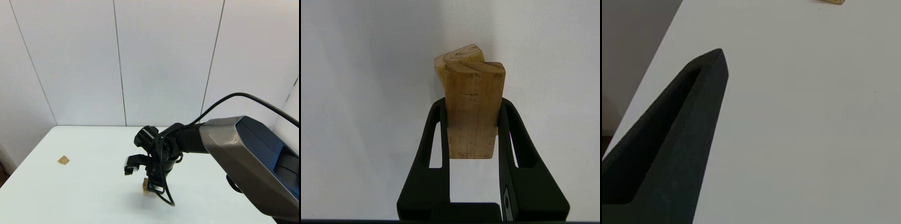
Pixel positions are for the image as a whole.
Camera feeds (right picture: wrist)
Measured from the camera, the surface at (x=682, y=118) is 96 millimeters away.
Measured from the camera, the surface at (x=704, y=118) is 104 millimeters away.
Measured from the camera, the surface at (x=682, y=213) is 92 millimeters away.
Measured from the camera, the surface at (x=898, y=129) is 382 millimeters away.
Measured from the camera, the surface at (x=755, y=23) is 518 millimeters away.
